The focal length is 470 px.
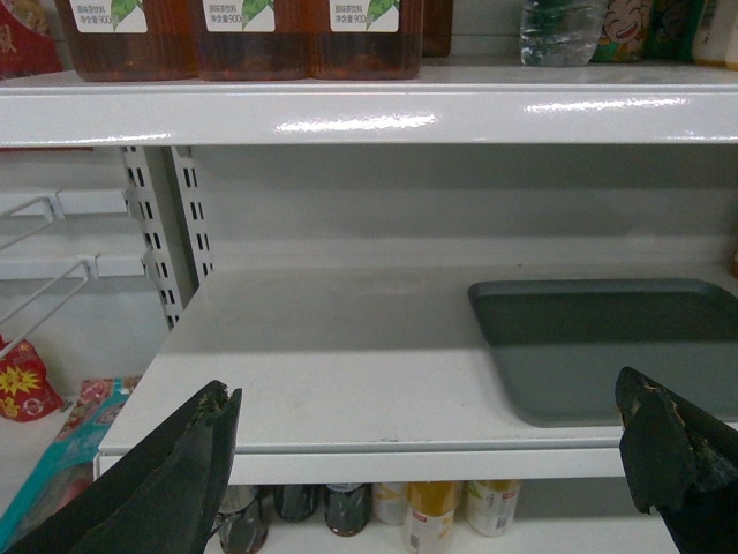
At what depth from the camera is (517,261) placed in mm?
695

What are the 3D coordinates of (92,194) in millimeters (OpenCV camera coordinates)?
(-376, -120, 603)

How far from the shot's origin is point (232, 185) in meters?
0.634

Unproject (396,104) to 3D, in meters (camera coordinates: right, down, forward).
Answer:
(0.008, -0.098, 0.250)

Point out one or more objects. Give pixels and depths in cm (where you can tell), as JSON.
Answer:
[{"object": "shelf", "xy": [334, 346], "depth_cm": 53.0}, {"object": "silver tray", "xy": [612, 346]}]

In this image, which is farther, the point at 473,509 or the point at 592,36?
the point at 473,509

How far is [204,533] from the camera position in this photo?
8.9 cm

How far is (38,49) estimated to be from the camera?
18.76 inches

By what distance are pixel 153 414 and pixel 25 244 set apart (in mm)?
382

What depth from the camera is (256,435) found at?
1.353 feet

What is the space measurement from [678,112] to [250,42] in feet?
0.795

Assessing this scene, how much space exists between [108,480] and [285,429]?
36.5 cm

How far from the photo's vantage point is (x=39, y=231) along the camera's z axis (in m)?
0.630

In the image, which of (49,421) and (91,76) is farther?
(49,421)

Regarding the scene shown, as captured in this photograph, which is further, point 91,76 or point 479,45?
point 479,45

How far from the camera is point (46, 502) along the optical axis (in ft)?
1.858

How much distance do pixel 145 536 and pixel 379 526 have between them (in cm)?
63.1

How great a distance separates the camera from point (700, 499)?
7.7 centimetres
